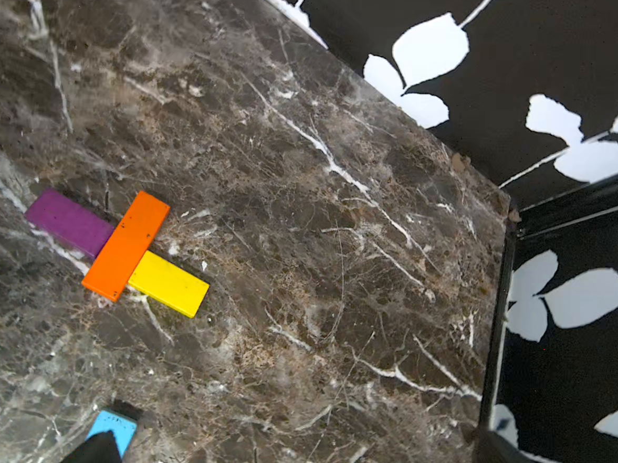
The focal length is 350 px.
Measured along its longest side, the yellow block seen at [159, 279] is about 0.060m.
